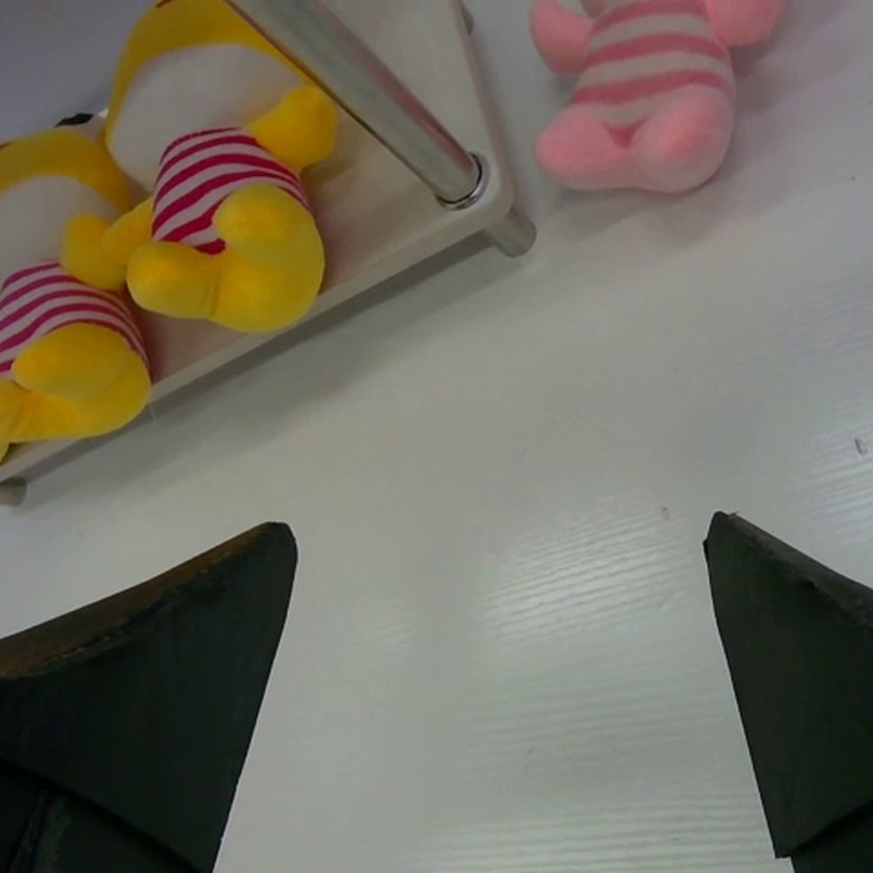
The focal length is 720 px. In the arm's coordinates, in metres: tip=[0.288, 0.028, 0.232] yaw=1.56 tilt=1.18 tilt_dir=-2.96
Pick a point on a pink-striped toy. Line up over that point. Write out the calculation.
Pink-striped toy: pixel (648, 119)
Where the gripper would land: (709, 586)
Offset right in the image: about 0.004 m
Offset up in the image: about 0.199 m
Image right, in the arm's axes = (cos(yaw), sin(yaw)) = (cos(1.56), sin(1.56)) = (0.011, 1.000)
Image up, in the arm's axes = (-sin(yaw), cos(yaw)) = (-1.000, 0.011)
Move = offset right * image right + offset up * image up = 0.004 * (0.011, 1.000) + 0.199 * (-1.000, 0.011) = (-0.199, 0.006) m
New position = tip + move = (0.288, 0.028) + (-0.199, 0.006) = (0.089, 0.034) m
Length of the move = sqrt((-0.199)^2 + 0.006^2) = 0.199 m
Lined up before the move (within 0.02 m)? 0.199 >= 0.02, so no
